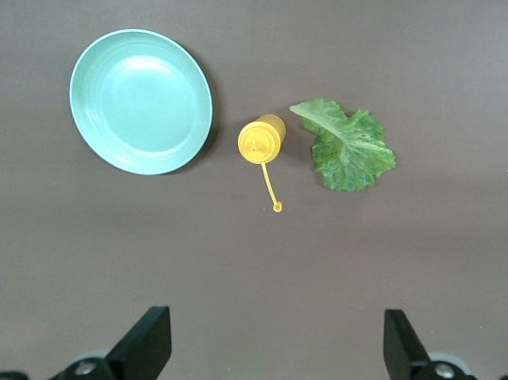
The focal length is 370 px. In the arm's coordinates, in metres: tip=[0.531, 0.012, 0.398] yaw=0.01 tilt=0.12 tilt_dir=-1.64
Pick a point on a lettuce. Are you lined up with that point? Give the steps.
Lettuce: pixel (351, 149)
Where the gripper would land: (296, 160)
Offset right in the image ~ 0.079 m
Offset up in the image ~ 0.019 m
Image right, in the arm's axes = (cos(yaw), sin(yaw)) = (cos(0.01), sin(0.01)) = (1.000, 0.010)
Image up, in the arm's axes = (-sin(yaw), cos(yaw)) = (-0.010, 1.000)
Move = offset right * image right + offset up * image up = 0.079 * (1.000, 0.010) + 0.019 * (-0.010, 1.000) = (0.079, 0.020) m
New position = tip + move = (0.531, 0.012) + (0.079, 0.020) = (0.610, 0.032) m
Distance to move = sqrt(0.079**2 + 0.020**2) = 0.081 m
Lined up (within 0.02 m)? 0.081 >= 0.02, so no
